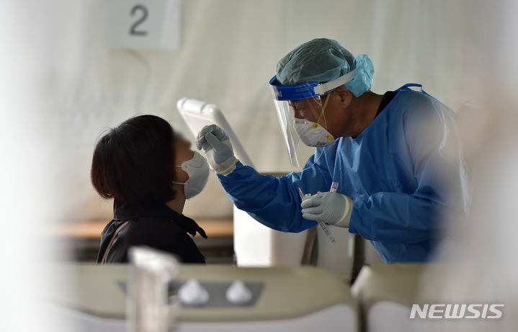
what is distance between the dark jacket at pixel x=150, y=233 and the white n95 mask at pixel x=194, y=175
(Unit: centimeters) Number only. 28
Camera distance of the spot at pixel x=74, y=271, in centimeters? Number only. 146
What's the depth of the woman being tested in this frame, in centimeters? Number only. 204
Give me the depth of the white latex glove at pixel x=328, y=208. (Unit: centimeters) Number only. 200
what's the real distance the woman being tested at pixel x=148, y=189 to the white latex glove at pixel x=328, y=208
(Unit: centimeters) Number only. 50
